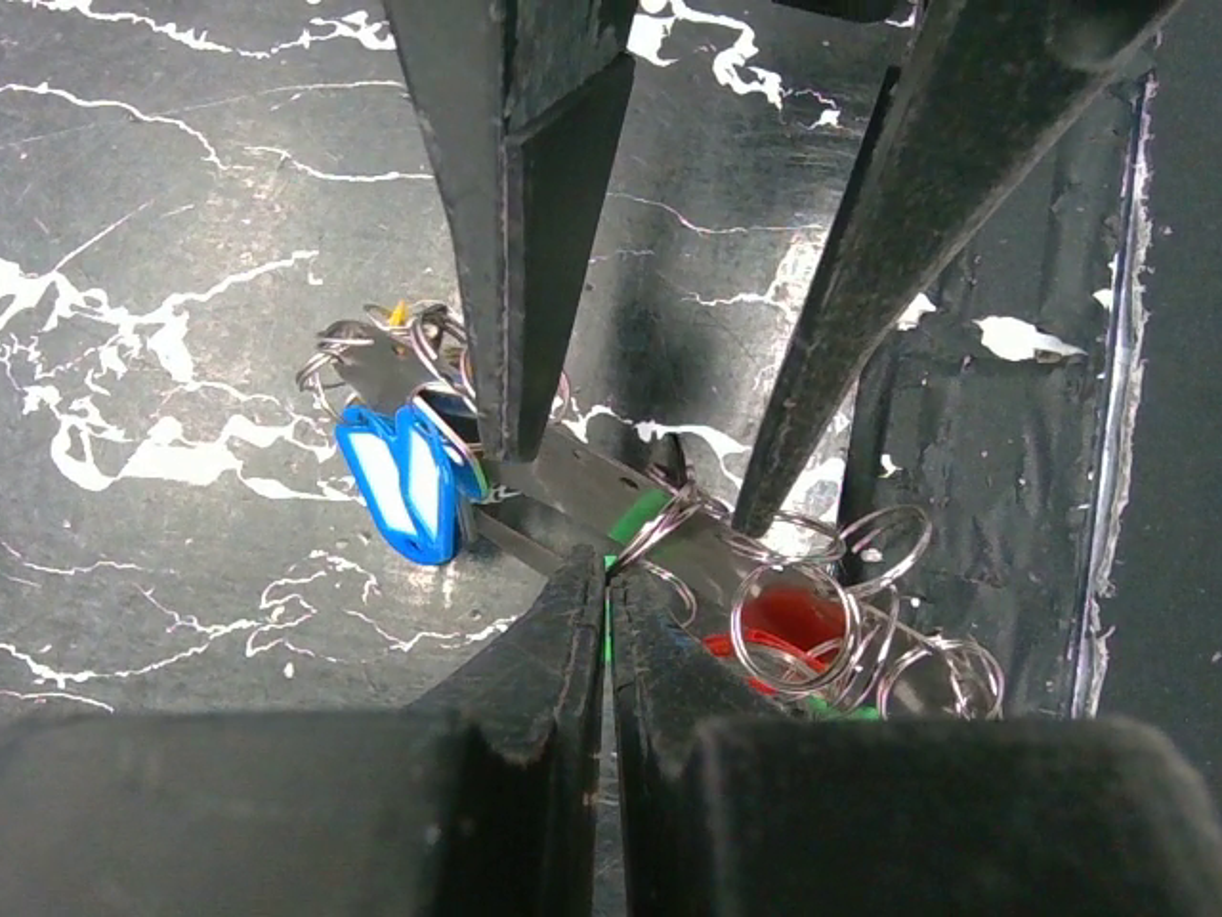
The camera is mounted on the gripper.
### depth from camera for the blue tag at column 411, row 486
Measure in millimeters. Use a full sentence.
The blue tag at column 411, row 486 appears at a camera distance of 186 millimeters.

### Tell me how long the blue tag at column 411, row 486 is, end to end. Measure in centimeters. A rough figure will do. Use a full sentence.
The true length of the blue tag at column 411, row 486, not its pixel size, is 4 centimeters.

